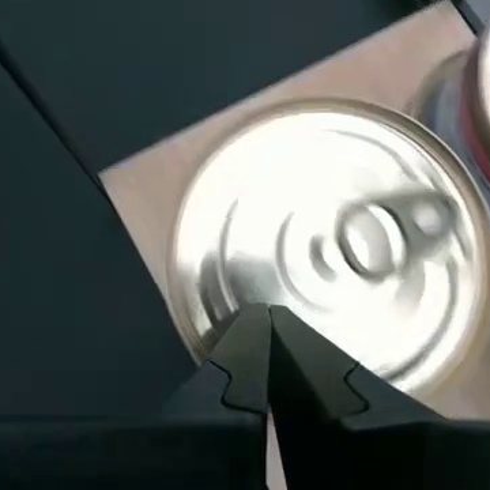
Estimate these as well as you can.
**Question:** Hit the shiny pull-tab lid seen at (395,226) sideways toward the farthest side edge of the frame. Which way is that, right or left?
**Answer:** left

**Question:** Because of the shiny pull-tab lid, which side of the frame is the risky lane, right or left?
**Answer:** right

